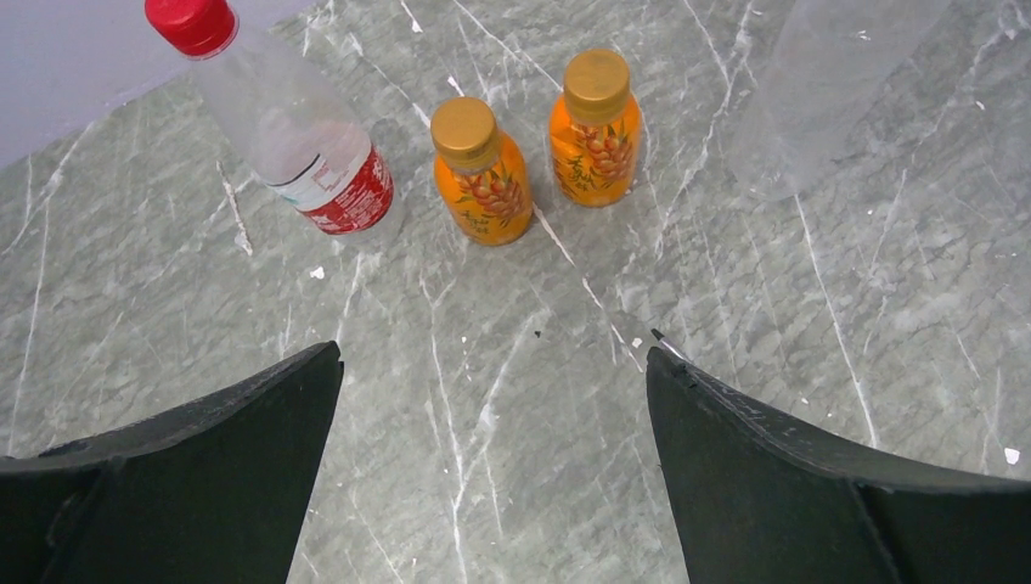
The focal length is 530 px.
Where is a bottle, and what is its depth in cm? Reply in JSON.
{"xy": [277, 106], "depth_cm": 27.0}
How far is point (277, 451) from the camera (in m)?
0.111
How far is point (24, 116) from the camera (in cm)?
48.0
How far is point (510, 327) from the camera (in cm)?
39.6
